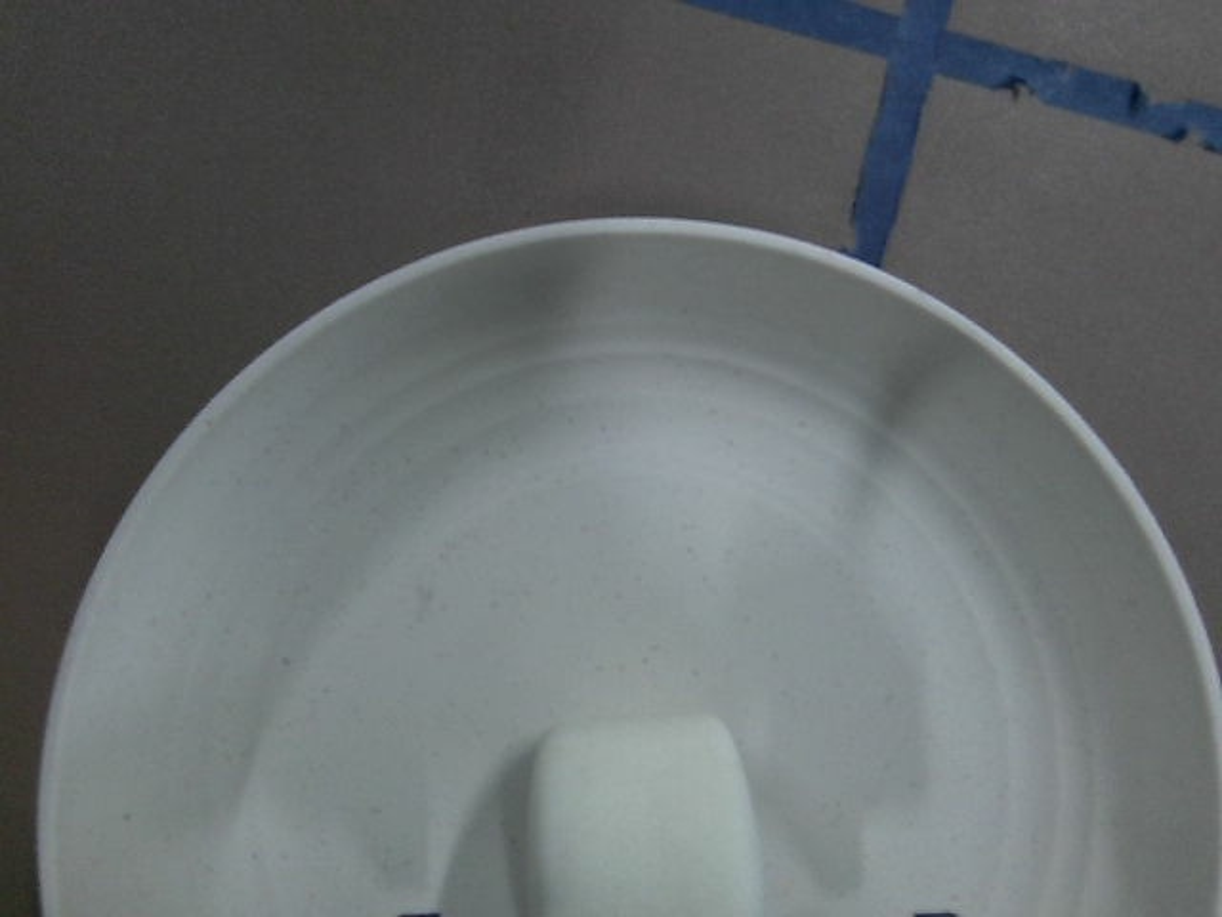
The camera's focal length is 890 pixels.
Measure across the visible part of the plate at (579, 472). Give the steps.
Real size ≈ 19.3 cm
Opposite edges: (98, 568), (1177, 568)
Size in pixels = 1177 − 98 = 1079 px
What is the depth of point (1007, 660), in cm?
17.7
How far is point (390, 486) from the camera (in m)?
0.177
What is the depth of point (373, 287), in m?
0.157
